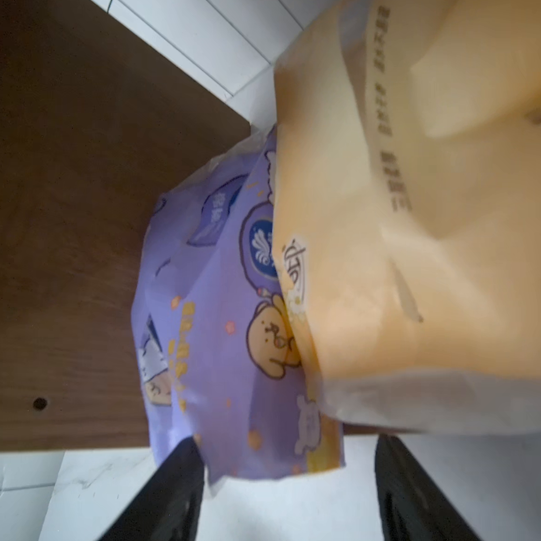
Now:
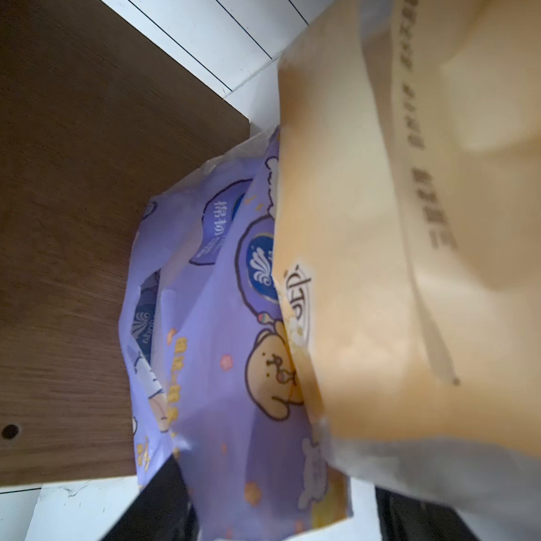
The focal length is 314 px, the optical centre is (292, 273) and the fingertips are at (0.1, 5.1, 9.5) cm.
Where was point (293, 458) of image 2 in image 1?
[289, 411]
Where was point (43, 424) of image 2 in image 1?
[68, 398]
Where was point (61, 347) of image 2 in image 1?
[82, 330]
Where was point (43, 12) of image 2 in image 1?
[59, 27]
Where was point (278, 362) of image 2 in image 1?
[275, 330]
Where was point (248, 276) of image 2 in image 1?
[250, 253]
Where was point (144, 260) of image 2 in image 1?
[155, 250]
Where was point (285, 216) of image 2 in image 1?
[282, 200]
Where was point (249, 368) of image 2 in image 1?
[250, 334]
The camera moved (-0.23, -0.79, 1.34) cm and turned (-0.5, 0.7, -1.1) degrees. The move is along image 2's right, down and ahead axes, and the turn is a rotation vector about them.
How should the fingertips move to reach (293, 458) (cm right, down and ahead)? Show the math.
Same point in image 1: (289, 411)
Lens distortion: small
With the camera's turn undone = (289, 411) rotated by (0.5, -0.7, 1.1) degrees = (283, 408)
Shift in y = 408 − 458 = -50 px
Pixels from centre = 408 − 273 = 135 px
Depth = (focal length × move down − pixels from centre × move ahead) ÷ shift = (314 × (-0.79) − 135 × 1.34) ÷ (-50) = (-248.06 − 180.9) ÷ (-50) = -428.96 ÷ (-50) = 8.6 cm
Right of the camera ≈ 0.0 cm
Down from the camera ≈ 4.7 cm
From the fingertips = (right, down, depth) − fingertips = (0.0, 4.7, 8.6) − (0.1, 5.1, 9.5) = (-0.1, -0.4, -0.9) cm
Between the fingers? yes
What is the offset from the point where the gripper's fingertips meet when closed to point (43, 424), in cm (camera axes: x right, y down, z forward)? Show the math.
Same point in image 1: (68, 398)
Lens distortion: small
With the camera's turn undone = (68, 398) rotated by (0.5, -0.7, 1.1) degrees = (61, 392)
Shift in y = 392 − 424 = -32 px
Pixels from centre = 392 − 273 = 119 px
Depth = (focal length × move down − pixels from centre × move ahead) ÷ shift = (314 × (-0.79) − 119 × 1.34) ÷ (-32) = (-248.06 − 159.46) ÷ (-32) = -407.52 ÷ (-32) = 12.7 cm
Right of the camera ≈ -10.1 cm
Down from the camera ≈ 5.7 cm
From the fingertips = (right, down, depth) − fingertips = (-10.1, 5.7, 12.7) − (0.1, 5.1, 9.5) = (-10.2, 0.6, 3.2) cm
Between the fingers? no
